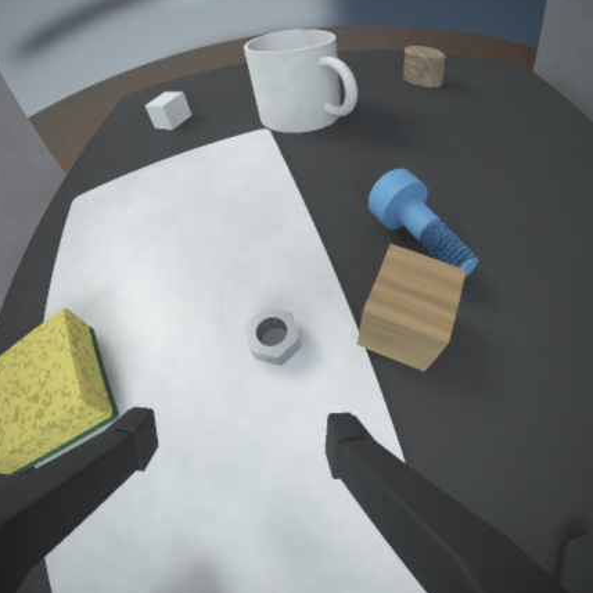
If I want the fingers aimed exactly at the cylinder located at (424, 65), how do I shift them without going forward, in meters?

Right 0.195 meters; up 0.298 meters.

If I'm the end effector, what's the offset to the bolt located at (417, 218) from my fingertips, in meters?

Right 0.097 meters; up 0.085 meters; forward 0.076 meters.

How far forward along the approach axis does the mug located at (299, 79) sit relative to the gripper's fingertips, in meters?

0.153 meters.

